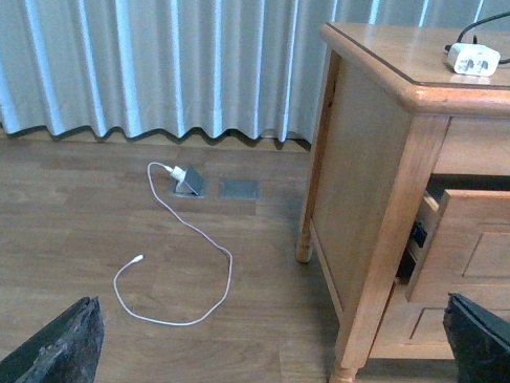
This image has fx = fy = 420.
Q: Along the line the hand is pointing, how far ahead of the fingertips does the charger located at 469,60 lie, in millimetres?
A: 364mm
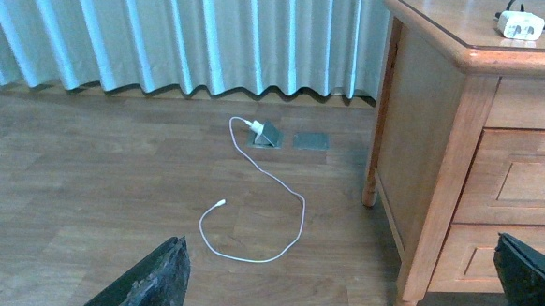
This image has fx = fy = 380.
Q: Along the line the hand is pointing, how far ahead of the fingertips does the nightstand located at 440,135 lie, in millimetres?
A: 362mm
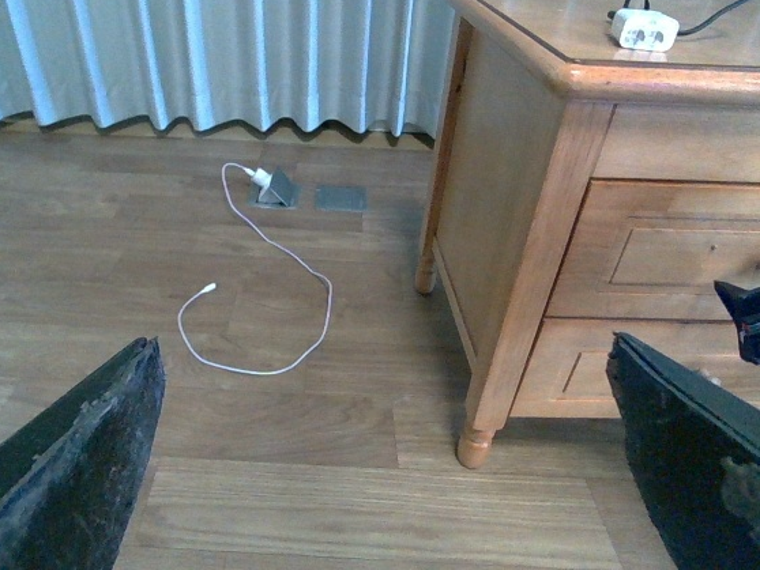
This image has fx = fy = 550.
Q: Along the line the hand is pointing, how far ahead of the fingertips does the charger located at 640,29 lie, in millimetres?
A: 364mm
